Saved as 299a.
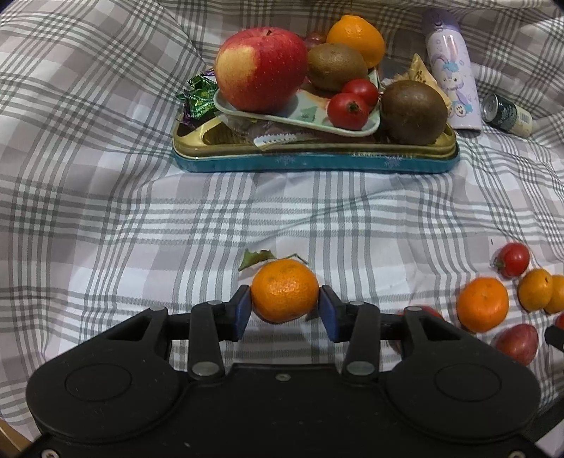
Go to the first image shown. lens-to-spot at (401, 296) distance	17.4 cm
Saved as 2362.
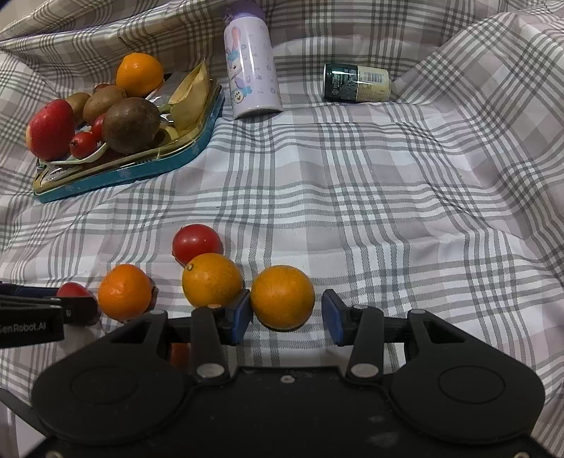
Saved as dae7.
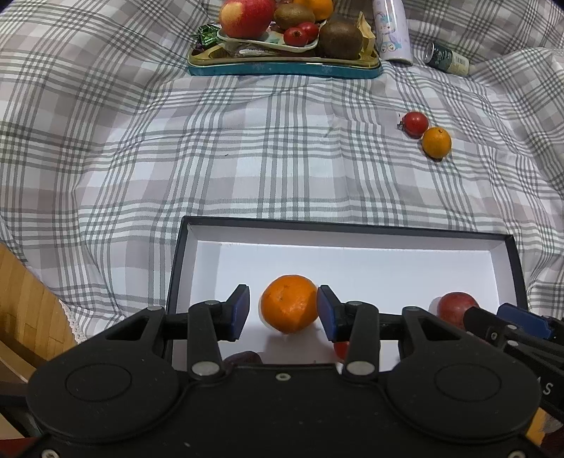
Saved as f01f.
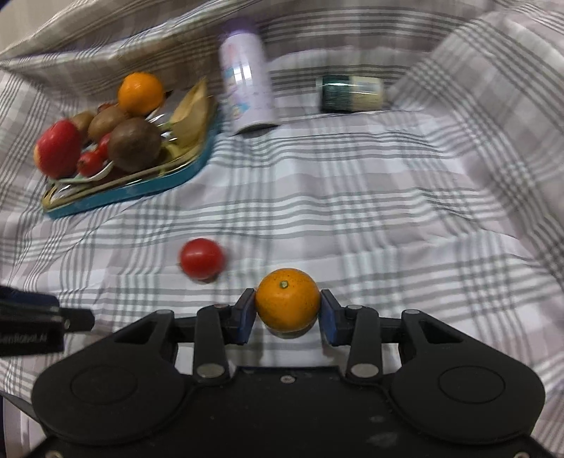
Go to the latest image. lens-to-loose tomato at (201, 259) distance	18.4 cm
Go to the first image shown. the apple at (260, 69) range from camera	16.0 cm
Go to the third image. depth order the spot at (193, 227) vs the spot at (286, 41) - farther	The spot at (286, 41)
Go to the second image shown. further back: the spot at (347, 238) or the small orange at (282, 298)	The spot at (347, 238)
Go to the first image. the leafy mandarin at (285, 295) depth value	13.3 cm
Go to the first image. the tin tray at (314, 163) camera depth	23.2 cm
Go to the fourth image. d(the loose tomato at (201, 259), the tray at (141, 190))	15.0 cm
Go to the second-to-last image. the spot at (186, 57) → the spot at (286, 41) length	17.8 cm
